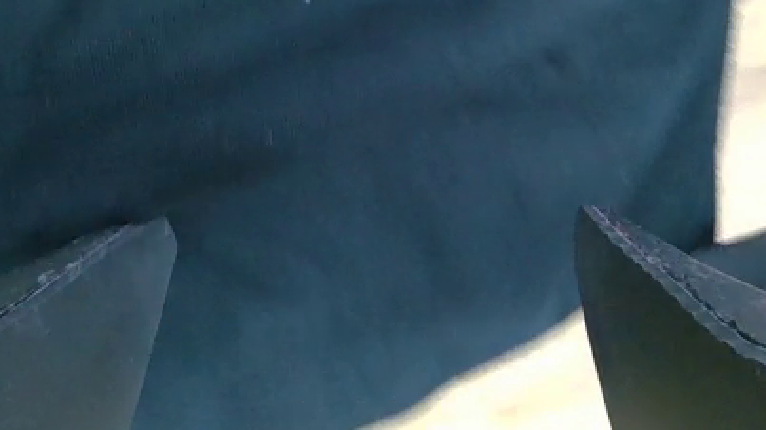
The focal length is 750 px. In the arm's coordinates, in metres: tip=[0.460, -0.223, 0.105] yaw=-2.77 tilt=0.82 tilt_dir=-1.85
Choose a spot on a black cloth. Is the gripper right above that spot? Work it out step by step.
Black cloth: at (367, 29)
Going straight down, the gripper lands at: (256, 152)
Gap right in the picture: about 0.033 m
Gap up in the picture: about 0.030 m
Picture right, in the arm's axes = (cos(yaw), sin(yaw)) = (cos(-2.77), sin(-2.77)) = (-0.932, -0.363)
Picture up, in the arm's axes = (-sin(yaw), cos(yaw)) = (0.363, -0.932)
Move = gap right * picture right + gap up * picture up = 0.033 * (-0.932, -0.363) + 0.030 * (0.363, -0.932) = (-0.020, -0.040) m
New position = tip + move = (0.460, -0.223) + (-0.020, -0.040) = (0.440, -0.263) m
Length of the move = sqrt((-0.020)^2 + (-0.040)^2) = 0.045 m
Lined up (within 0.02 m)? 0.045 >= 0.02, so no
